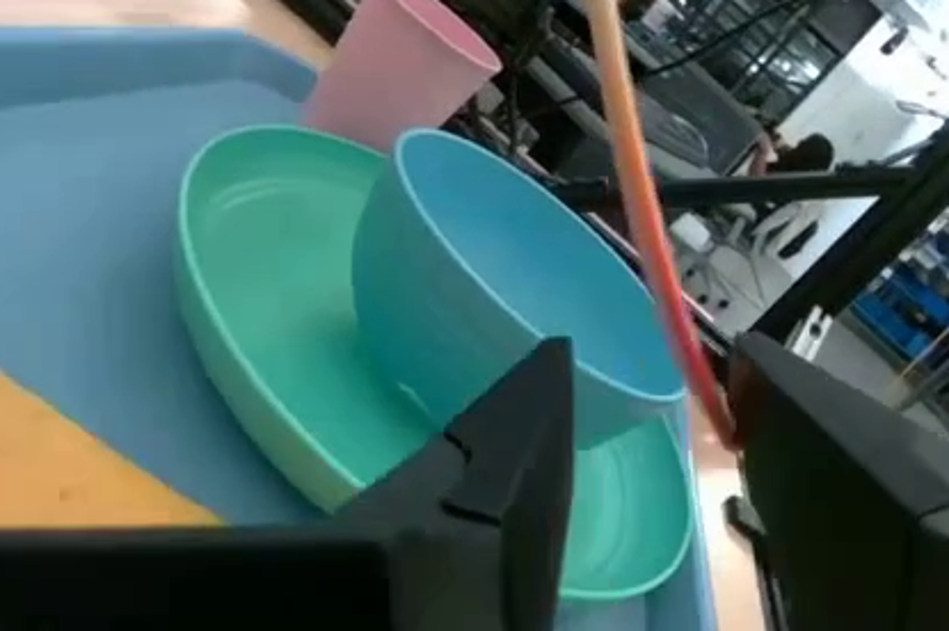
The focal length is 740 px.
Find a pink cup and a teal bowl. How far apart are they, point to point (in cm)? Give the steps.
Pink cup: pixel (412, 65), depth ≈ 37.9 cm
Teal bowl: pixel (504, 245), depth ≈ 36.3 cm
Offset across the image ≈ 10.4 cm
Depth offset = 37.9 - 36.3 = 1.6 cm
Straight-line distance = sqrt(offset across the image^2 + depth offset^2) = sqrt(10.4^2 + 1.6^2) = 10.5 cm
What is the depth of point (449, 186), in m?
0.342
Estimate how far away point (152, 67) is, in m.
0.351
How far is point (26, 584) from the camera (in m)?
0.036
